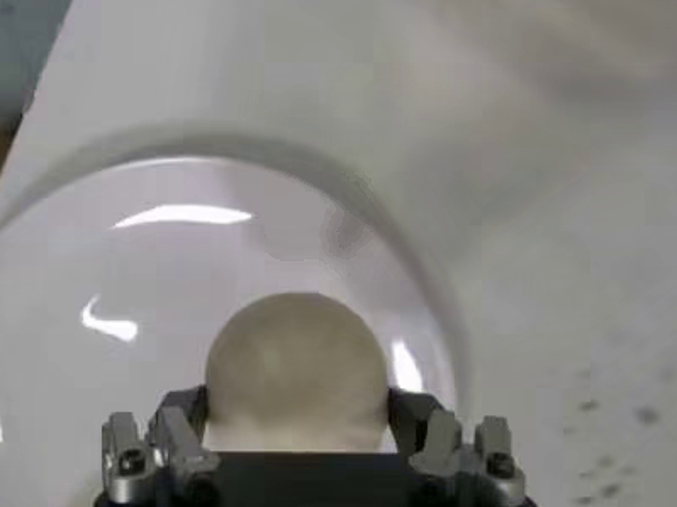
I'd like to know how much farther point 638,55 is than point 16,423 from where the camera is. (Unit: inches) 2.3
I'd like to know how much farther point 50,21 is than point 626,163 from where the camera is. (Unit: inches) 16.1
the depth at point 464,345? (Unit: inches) 14.5
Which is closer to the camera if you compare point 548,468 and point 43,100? point 43,100
